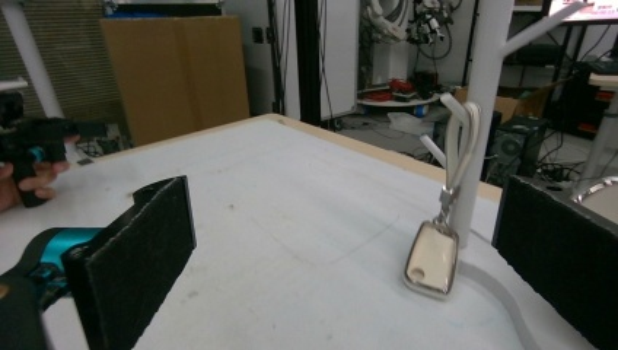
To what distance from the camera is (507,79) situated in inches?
103.33

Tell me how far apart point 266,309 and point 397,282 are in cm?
11.7

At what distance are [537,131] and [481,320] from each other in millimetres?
1588

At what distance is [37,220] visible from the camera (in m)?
0.408

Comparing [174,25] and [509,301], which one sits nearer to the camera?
[509,301]

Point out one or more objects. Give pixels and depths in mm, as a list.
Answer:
- tag [432,267]: 275 mm

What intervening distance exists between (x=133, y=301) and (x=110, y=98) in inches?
132.98

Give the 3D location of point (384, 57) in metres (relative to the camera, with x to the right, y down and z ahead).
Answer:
(0.723, -1.124, 2.999)

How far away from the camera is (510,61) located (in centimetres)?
248.9

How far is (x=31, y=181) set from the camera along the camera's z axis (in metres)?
0.423

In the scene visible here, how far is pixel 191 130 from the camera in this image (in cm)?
215.3

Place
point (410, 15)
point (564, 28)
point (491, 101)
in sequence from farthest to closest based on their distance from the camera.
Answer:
point (410, 15)
point (564, 28)
point (491, 101)

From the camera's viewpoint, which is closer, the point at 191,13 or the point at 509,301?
the point at 509,301

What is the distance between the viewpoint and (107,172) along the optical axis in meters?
0.531

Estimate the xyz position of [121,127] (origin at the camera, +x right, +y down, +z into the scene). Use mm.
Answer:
(-1470, -381, 2481)

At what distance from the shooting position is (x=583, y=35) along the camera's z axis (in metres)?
2.219

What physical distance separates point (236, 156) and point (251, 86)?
6.913 feet

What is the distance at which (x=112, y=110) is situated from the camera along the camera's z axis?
2879 mm
